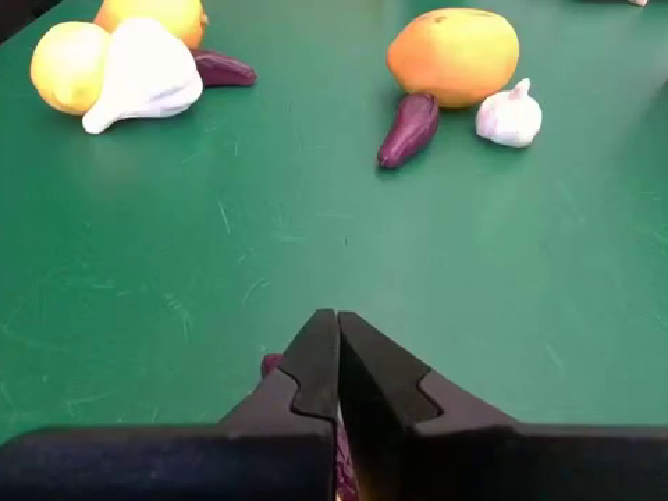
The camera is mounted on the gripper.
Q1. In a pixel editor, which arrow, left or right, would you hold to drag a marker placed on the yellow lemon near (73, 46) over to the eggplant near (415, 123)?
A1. Right

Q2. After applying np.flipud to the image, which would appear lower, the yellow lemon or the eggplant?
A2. The yellow lemon

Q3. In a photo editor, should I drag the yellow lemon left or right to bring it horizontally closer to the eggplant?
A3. Right

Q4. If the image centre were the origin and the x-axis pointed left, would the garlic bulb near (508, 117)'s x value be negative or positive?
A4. Negative

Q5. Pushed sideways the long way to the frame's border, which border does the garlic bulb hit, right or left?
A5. Left

